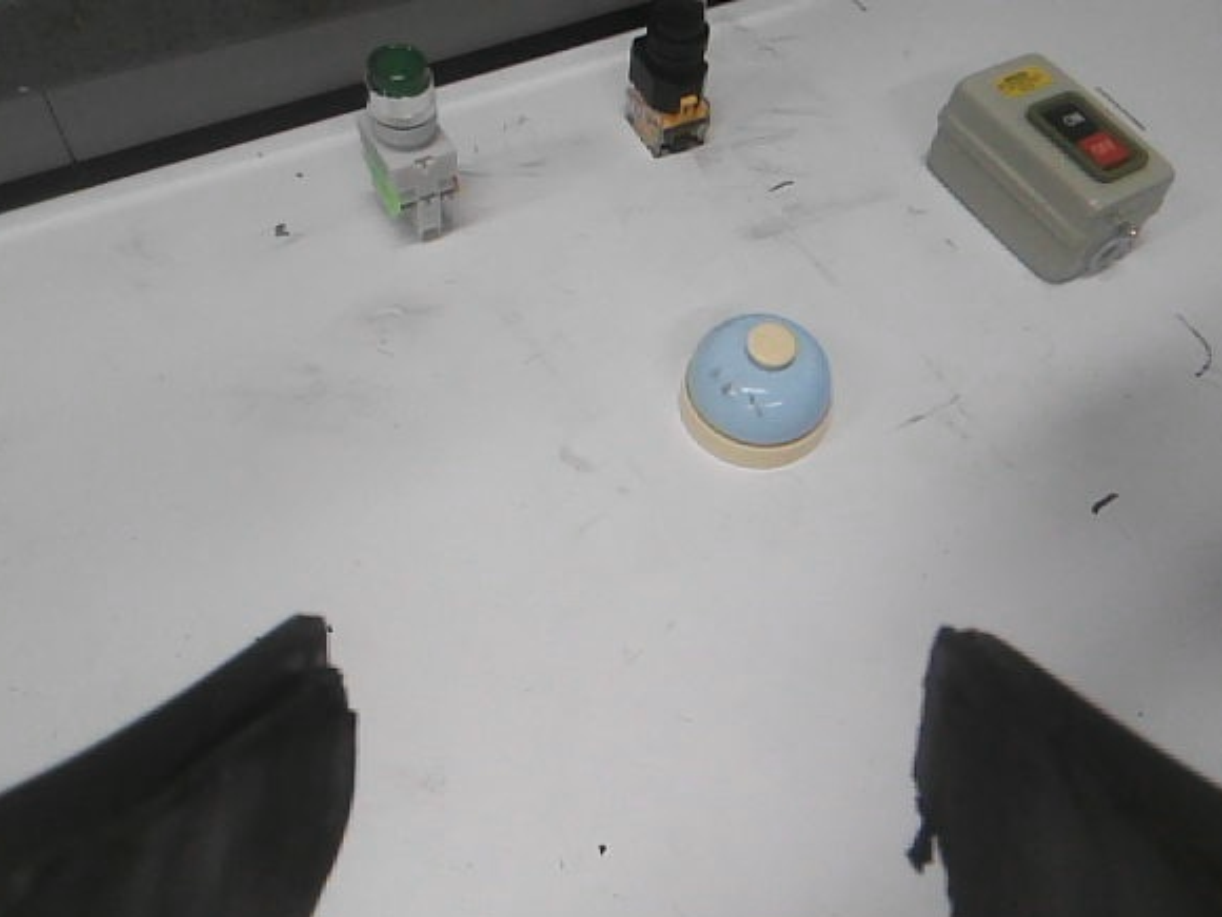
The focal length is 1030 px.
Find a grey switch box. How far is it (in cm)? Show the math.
Location: (1029, 148)
Edge pixels: (954, 88), (1132, 244)
Size in the image = sqrt((1132 - 954)^2 + (244 - 88)^2) = 237 px
True size ≈ 10.9 cm
Depth = focal length * true size / size in the image = 1030 * 10.9 / 237 = 47.4 cm
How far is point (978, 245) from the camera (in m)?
0.499
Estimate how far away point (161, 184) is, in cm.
46.8
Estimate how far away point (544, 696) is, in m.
0.359
